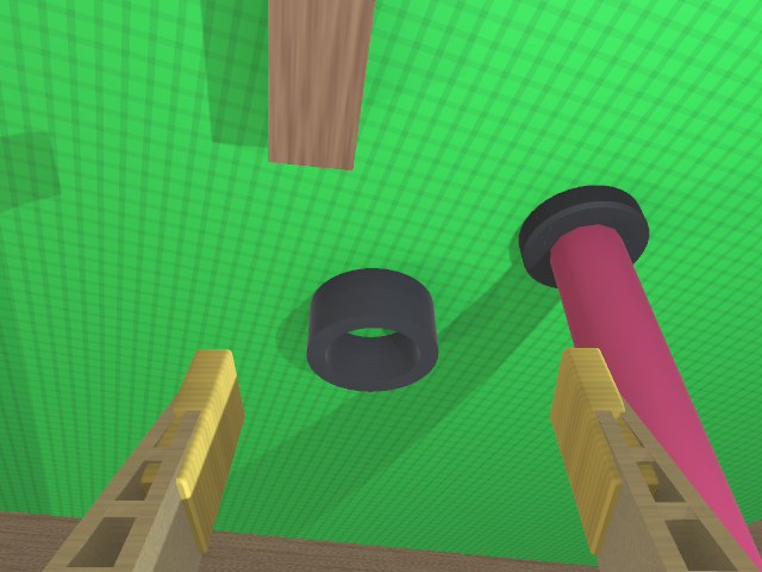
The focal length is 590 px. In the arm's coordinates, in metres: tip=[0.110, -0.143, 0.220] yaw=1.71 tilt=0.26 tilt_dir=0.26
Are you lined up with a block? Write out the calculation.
Block: at (317, 80)
Where the gripper would land: above the image
Offset right in the image ≈ -0.030 m
Offset up in the image ≈ -0.036 m
Image right, in the arm's axes = (cos(yaw), sin(yaw)) = (cos(1.71), sin(1.71)) = (-0.139, 0.990)
Image up, in the arm's axes = (-sin(yaw), cos(yaw)) = (-0.990, -0.139)
Move = offset right × image right + offset up × image up = -0.030 × (-0.139, 0.990) + (-0.036) × (-0.990, -0.139) = (0.040, -0.025) m
New position = tip + move = (0.110, -0.143) + (0.040, -0.025) = (0.150, -0.168) m
Distance to move = √(0.040² + (-0.025)²) = 0.047 m
Lined up (within 0.02 m)? 0.047 ≥ 0.02, so no
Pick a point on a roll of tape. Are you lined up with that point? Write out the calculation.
Roll of tape: at (372, 308)
Where the gripper would land: above the image
Offset right in the image ≈ -0.012 m
Offset up in the image ≈ -0.232 m
Image right, in the arm's axes = (cos(yaw), sin(yaw)) = (cos(1.71), sin(1.71)) = (-0.139, 0.990)
Image up, in the arm's axes = (-sin(yaw), cos(yaw)) = (-0.990, -0.139)
Move = offset right × image right + offset up × image up = -0.012 × (-0.139, 0.990) + (-0.232) × (-0.990, -0.139) = (0.231, 0.020) m
New position = tip + move = (0.110, -0.143) + (0.231, 0.020) = (0.341, -0.123) m
Distance to move = √(0.231² + 0.020²) = 0.232 m
Lined up (within 0.02 m)? 0.232 ≥ 0.02, so no
